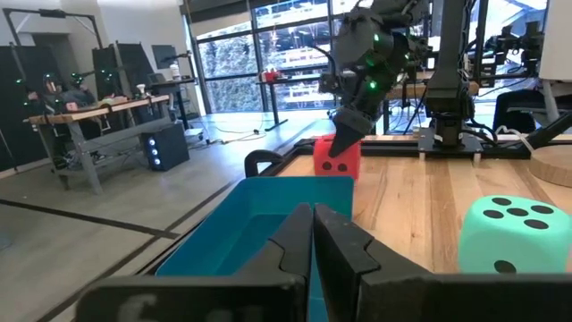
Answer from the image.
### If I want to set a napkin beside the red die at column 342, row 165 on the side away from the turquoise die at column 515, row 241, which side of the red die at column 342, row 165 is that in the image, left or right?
left

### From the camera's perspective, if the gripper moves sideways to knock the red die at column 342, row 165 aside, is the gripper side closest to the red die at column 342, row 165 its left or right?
right

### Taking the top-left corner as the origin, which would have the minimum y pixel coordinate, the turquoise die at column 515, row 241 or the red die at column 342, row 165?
the red die

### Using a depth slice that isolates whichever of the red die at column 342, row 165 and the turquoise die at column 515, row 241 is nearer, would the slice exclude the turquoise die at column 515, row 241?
no

